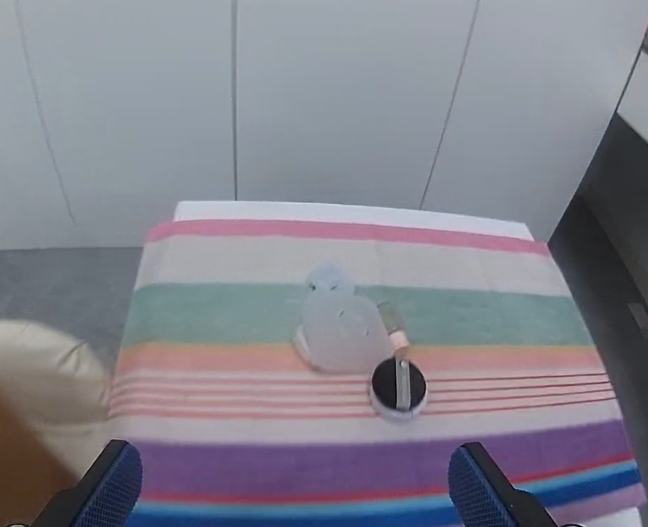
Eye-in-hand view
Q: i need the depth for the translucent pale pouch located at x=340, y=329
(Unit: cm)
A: The translucent pale pouch located at x=340, y=329 sits about 40.9 centimeters away.
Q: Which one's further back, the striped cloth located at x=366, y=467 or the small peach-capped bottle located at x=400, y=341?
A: The small peach-capped bottle is the farther one.
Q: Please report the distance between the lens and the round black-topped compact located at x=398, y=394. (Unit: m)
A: About 0.368 meters.
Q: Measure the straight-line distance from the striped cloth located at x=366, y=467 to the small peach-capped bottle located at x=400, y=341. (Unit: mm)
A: Close to 134 millimeters.
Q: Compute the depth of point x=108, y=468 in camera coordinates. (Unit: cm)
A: I'd estimate 8.3 centimeters.
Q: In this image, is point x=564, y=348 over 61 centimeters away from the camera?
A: no
